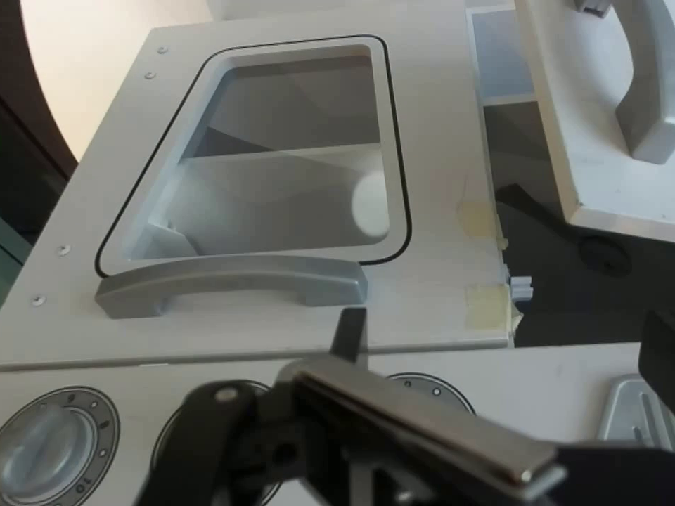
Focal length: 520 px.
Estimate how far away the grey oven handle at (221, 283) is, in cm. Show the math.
Actual size ≈ 12.3 cm
Edges: (97, 291), (364, 275)
Size in the image = √((364 - 97)² + (291 - 275)²) = 267 px
Depth = focal length × actual size / size in the image = 520 × 12.3 / 267 = 24.0 cm
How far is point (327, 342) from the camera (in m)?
0.231
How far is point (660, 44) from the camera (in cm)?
17.7
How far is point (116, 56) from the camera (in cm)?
50.1
